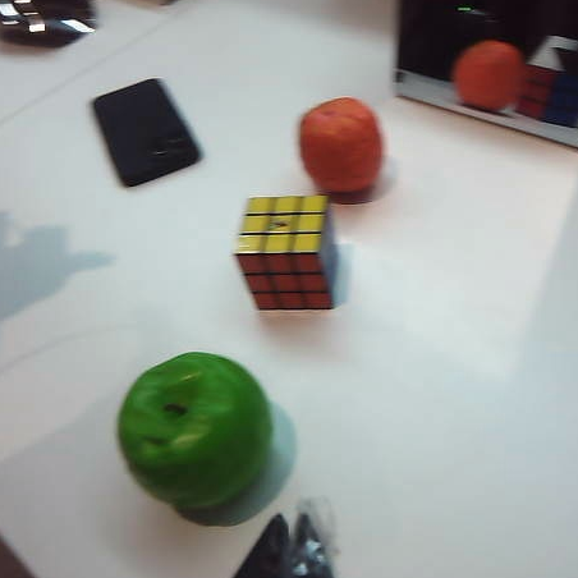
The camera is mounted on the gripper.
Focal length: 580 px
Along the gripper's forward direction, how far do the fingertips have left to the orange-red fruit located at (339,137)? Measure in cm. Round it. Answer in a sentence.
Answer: Ignoring sideways offset, the orange-red fruit located at (339,137) is ahead of the fingertips along the gripper's axis by 37 cm.
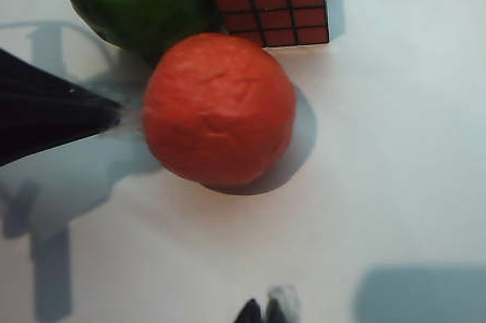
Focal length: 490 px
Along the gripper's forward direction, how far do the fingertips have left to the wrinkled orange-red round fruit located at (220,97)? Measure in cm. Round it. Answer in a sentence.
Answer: Ignoring sideways offset, the wrinkled orange-red round fruit located at (220,97) is ahead of the fingertips along the gripper's axis by 12 cm.
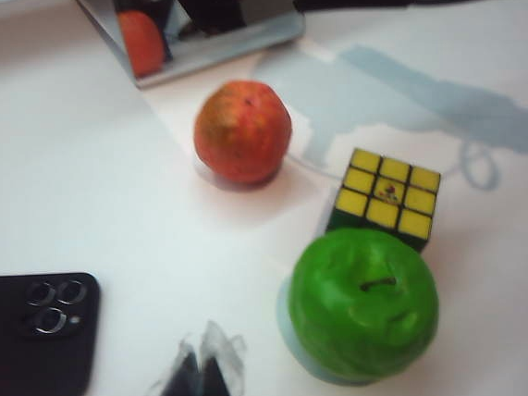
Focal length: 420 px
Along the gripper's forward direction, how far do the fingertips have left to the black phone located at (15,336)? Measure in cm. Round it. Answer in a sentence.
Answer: Ignoring sideways offset, the black phone located at (15,336) is ahead of the fingertips along the gripper's axis by 12 cm.
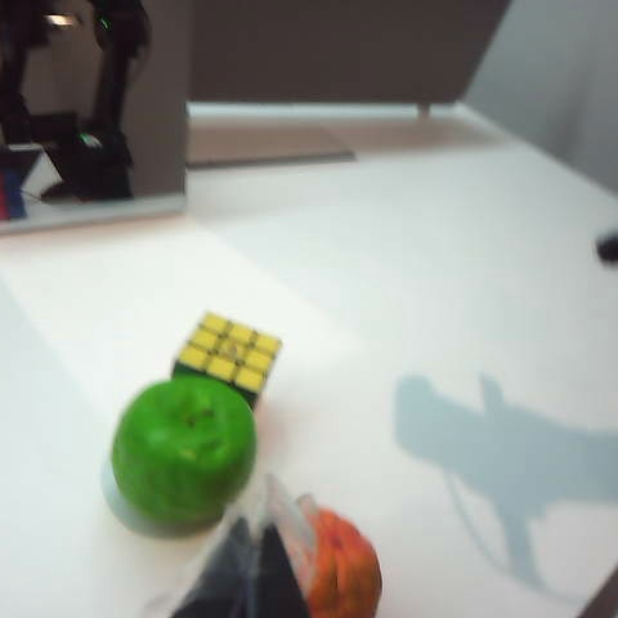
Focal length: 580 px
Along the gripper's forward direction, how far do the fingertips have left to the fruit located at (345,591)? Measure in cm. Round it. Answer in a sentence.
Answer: Ignoring sideways offset, the fruit located at (345,591) is ahead of the fingertips along the gripper's axis by 11 cm.
